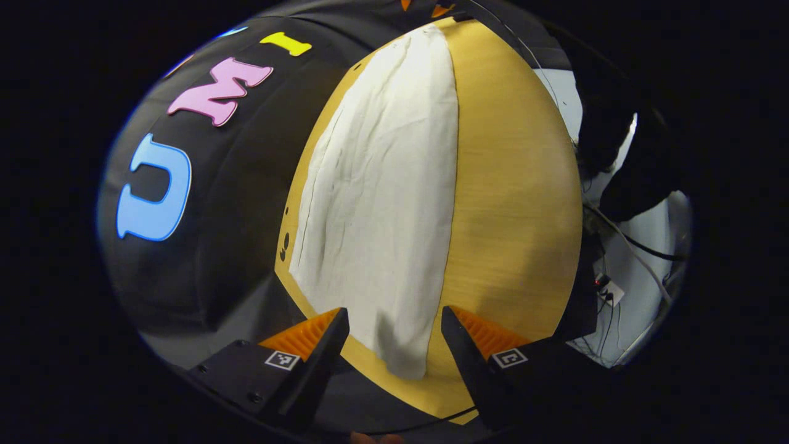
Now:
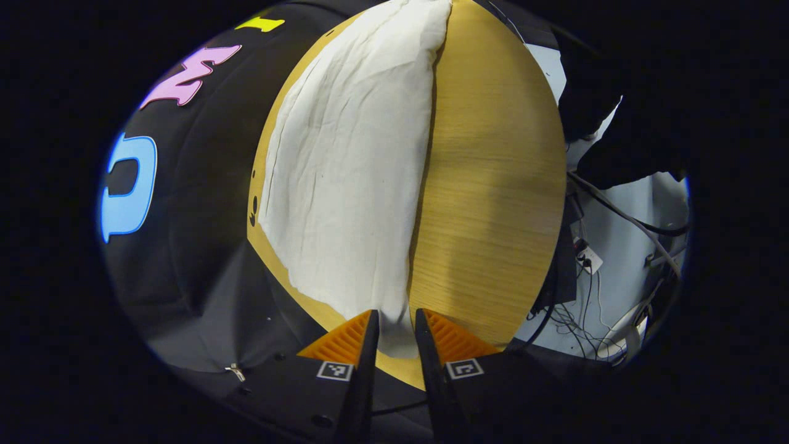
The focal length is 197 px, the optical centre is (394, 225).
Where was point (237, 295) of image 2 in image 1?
[257, 322]
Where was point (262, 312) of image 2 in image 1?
hidden
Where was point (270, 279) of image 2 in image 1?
[294, 311]
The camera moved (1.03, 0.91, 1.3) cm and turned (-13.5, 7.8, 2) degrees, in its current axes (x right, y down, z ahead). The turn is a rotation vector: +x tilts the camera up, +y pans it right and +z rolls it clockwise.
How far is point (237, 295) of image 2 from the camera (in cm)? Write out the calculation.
Same point in image 1: (257, 322)
Lens distortion: too large to triangulate
Depth by eye ≈ 46.8 cm
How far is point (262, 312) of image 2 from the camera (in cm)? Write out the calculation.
Same point in image 1: hidden, so can't triangulate
Depth by eye ≈ 49.7 cm
